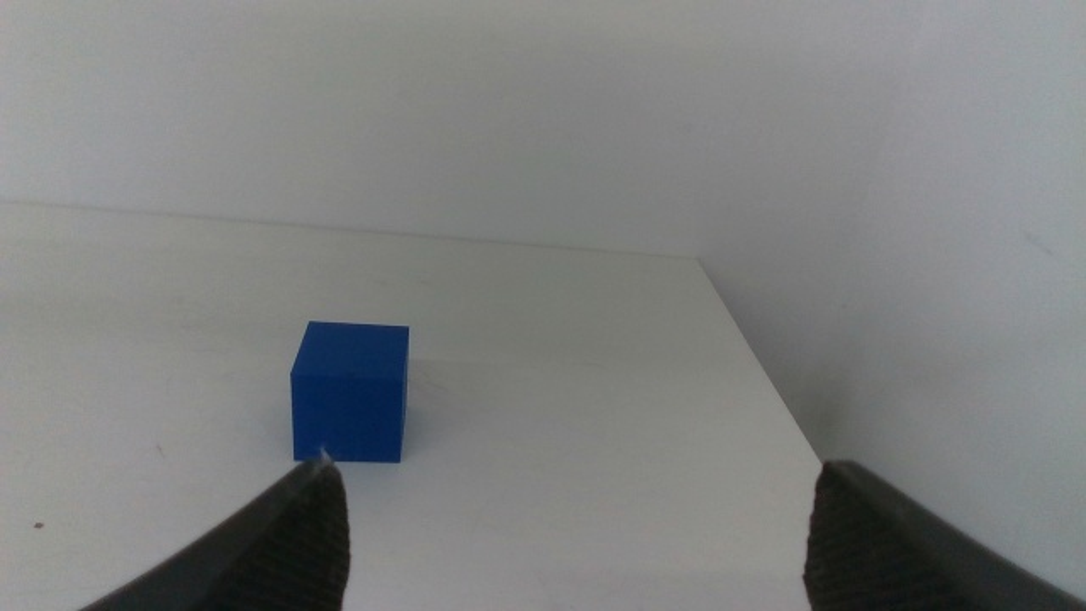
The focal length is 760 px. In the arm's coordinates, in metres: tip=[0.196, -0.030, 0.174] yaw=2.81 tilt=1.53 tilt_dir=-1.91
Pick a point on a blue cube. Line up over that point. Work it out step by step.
Blue cube: at (348, 374)
Spot straight below the gripper: below the picture
Error right in the picture ≈ -0.087 m
Error up in the picture ≈ 0.224 m
Picture right, in the arm's axes = (cos(yaw), sin(yaw)) = (cos(2.81), sin(2.81)) = (-0.946, 0.326)
Picture up, in the arm's axes = (-sin(yaw), cos(yaw)) = (-0.326, -0.946)
Move = error right * picture right + error up * picture up = -0.087 * (-0.946, 0.326) + 0.224 * (-0.326, -0.946) = (0.009, -0.240) m
Target = tip + move = (0.196, -0.030) + (0.009, -0.240) = (0.205, -0.270) m
Distance to move = sqrt(0.009^2 + (-0.240)^2) = 0.240 m
Lined up before the move (within 0.02 m)? 0.240 >= 0.02, so no
